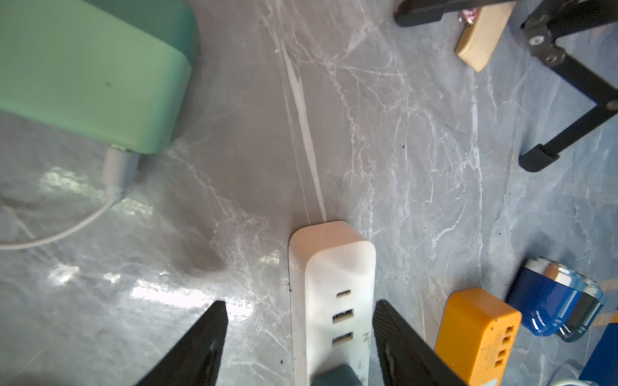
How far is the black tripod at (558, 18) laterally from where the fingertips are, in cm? 14.6 right
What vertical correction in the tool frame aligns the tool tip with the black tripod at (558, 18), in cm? 11.4 up
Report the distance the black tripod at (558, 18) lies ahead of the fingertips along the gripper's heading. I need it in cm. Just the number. 8.8
